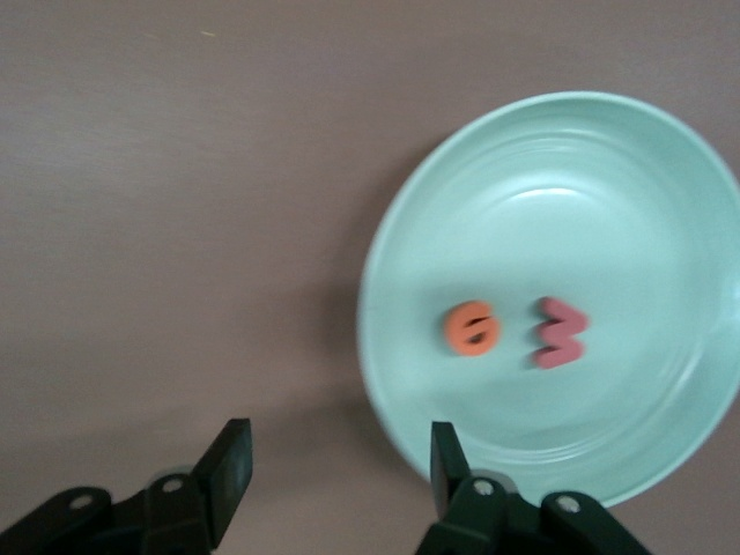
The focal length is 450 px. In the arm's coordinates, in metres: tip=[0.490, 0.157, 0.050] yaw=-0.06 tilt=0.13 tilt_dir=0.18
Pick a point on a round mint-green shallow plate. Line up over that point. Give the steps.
Round mint-green shallow plate: pixel (584, 199)
Spot straight below the gripper: (335, 391)
Offset right in the image: about 0.127 m
Offset up in the image: about 0.093 m
Image right, in the arm's axes = (cos(yaw), sin(yaw)) = (cos(-0.06), sin(-0.06)) = (0.998, -0.060)
Image up, in the arm's axes = (-sin(yaw), cos(yaw)) = (0.060, 0.998)
Move = offset right * image right + offset up * image up = 0.127 * (0.998, -0.060) + 0.093 * (0.060, 0.998) = (0.132, 0.085) m
New position = tip + move = (0.490, 0.157) + (0.132, 0.085) = (0.622, 0.242) m
Distance to move = sqrt(0.132^2 + 0.085^2) = 0.157 m
Lined up to begin with (within 0.02 m)? 0.157 >= 0.02, so no
